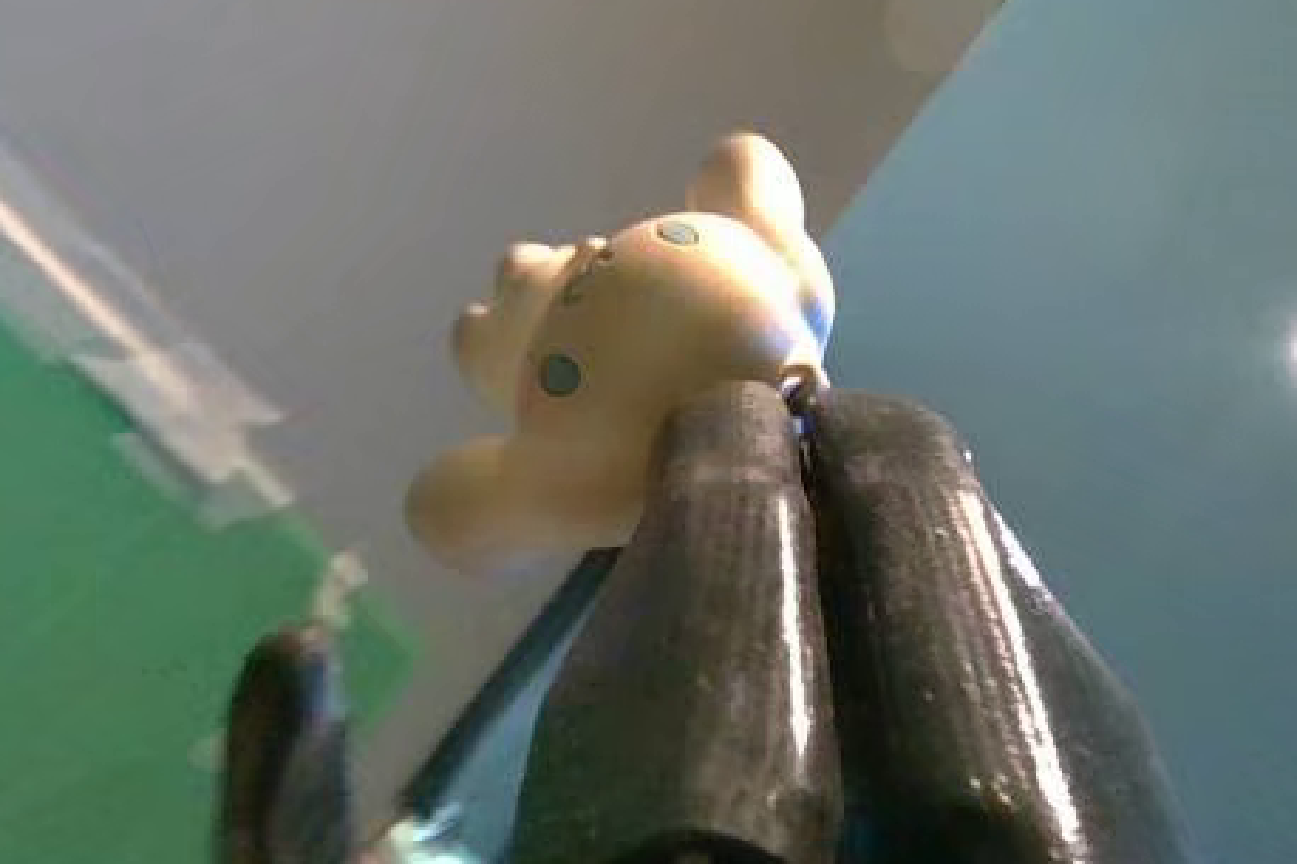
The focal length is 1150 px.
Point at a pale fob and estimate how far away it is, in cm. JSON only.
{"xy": [601, 335], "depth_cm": 11.9}
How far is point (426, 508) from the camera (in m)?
0.14
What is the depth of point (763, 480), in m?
0.08
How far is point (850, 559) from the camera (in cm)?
7.1
